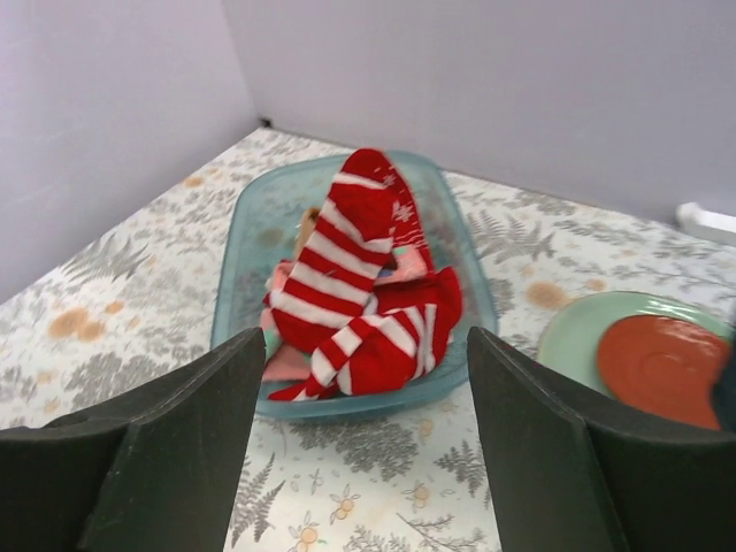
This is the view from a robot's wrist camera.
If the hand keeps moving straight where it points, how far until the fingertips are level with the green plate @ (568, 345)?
0.146 m.
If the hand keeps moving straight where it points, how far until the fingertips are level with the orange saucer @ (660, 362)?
0.120 m.
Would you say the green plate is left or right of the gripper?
Right.
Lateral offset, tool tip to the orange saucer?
0.261 m right.
